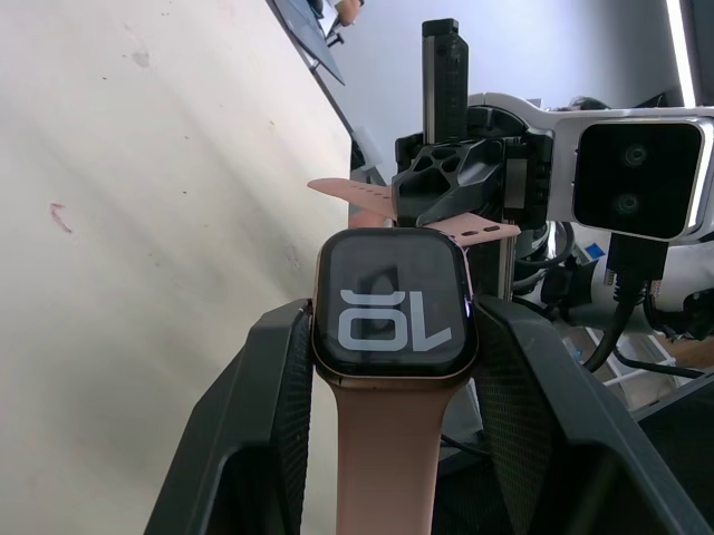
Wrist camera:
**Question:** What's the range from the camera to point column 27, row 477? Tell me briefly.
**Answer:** Depth: 10.7 cm.

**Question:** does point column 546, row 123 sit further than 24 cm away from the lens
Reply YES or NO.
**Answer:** NO

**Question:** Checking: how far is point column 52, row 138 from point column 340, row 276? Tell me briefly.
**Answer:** ~13.4 cm

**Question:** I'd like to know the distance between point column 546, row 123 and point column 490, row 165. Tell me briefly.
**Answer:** Around 3.4 cm, point to point.

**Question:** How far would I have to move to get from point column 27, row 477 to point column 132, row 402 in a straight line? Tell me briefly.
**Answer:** Roughly 3.5 cm.

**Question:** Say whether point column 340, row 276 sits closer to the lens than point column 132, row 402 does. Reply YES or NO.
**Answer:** YES

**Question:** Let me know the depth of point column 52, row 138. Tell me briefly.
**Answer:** I'd say 16.0 cm.

